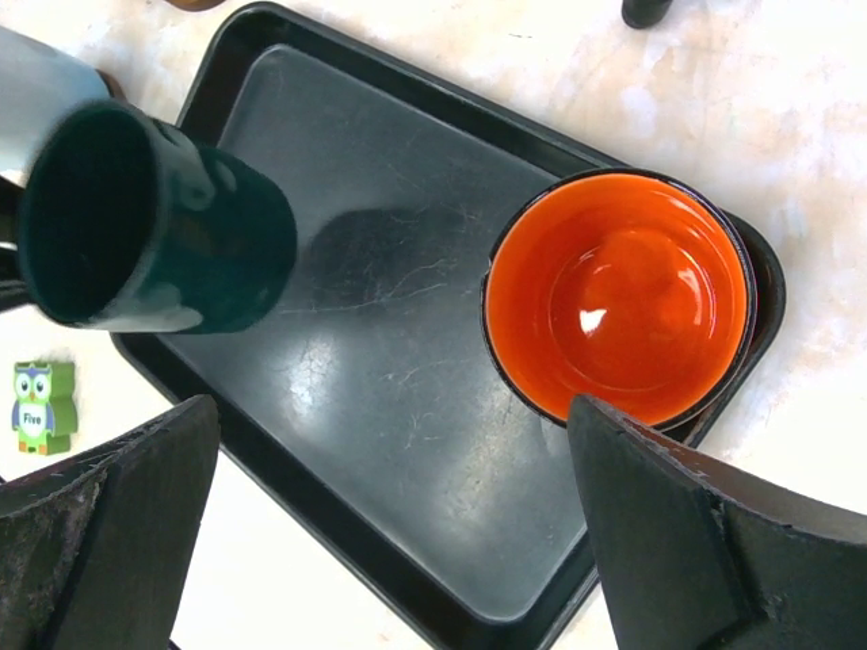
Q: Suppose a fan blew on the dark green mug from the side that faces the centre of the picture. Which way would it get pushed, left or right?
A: left
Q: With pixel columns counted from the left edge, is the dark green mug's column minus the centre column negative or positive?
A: negative
